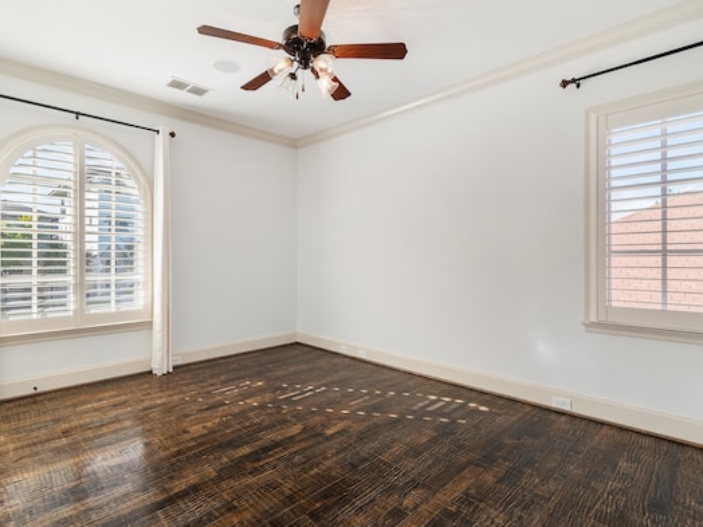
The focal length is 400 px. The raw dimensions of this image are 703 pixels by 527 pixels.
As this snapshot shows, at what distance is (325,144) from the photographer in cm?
550

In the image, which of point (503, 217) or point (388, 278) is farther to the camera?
point (388, 278)

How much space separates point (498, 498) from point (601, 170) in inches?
99.6

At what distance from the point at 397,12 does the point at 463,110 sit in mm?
1499

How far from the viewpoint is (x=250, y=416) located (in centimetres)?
324

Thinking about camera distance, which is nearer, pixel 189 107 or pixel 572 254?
pixel 572 254

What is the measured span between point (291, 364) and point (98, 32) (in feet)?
12.2

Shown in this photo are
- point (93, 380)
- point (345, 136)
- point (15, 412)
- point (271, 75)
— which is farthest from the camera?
point (345, 136)

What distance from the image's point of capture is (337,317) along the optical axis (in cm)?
537

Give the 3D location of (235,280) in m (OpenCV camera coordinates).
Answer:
(-1.54, 0.23, 5.19)

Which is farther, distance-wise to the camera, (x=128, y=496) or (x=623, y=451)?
(x=623, y=451)

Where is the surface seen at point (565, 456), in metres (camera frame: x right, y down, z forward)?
(1.41, 1.28, 2.70)

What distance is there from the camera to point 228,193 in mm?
5109

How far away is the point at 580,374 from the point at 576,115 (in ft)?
7.01

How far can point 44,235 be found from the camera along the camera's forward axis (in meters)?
3.63

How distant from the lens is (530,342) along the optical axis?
3.61 meters

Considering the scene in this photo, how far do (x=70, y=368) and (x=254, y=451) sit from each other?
244 cm

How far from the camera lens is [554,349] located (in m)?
3.48

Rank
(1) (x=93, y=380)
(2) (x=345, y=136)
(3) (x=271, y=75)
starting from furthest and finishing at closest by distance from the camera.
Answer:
(2) (x=345, y=136)
(1) (x=93, y=380)
(3) (x=271, y=75)

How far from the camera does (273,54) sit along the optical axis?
11.0 feet

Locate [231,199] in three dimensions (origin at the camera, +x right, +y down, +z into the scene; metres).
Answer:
(-1.59, -0.85, 5.14)

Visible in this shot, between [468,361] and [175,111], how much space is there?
428 centimetres

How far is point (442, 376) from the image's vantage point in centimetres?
420
